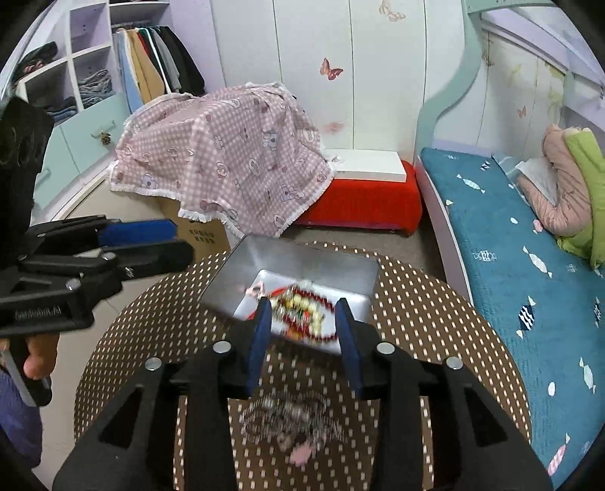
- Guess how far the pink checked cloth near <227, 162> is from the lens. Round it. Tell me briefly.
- The pink checked cloth near <227, 162> is at a depth of 72 centimetres.
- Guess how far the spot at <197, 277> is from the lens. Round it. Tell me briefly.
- The spot at <197, 277> is at a depth of 30 centimetres.
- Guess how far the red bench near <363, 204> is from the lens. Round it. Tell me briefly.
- The red bench near <363, 204> is at a depth of 116 centimetres.
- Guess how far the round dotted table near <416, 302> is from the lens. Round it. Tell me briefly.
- The round dotted table near <416, 302> is at a depth of 24 centimetres.
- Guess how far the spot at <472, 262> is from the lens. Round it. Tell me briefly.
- The spot at <472, 262> is at a depth of 59 centimetres.
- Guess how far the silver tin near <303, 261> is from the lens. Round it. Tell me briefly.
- The silver tin near <303, 261> is at a depth of 24 centimetres.
